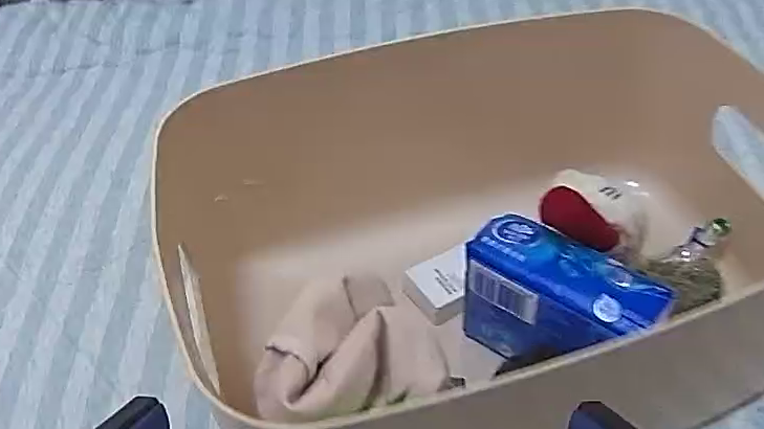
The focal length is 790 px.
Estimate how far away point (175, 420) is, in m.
0.35
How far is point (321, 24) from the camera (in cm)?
61.2
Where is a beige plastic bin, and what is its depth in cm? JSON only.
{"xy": [378, 158], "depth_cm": 41.9}
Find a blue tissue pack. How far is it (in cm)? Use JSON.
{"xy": [541, 290], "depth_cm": 33.1}
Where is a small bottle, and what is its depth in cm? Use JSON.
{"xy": [686, 266], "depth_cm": 38.9}
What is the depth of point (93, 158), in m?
0.50
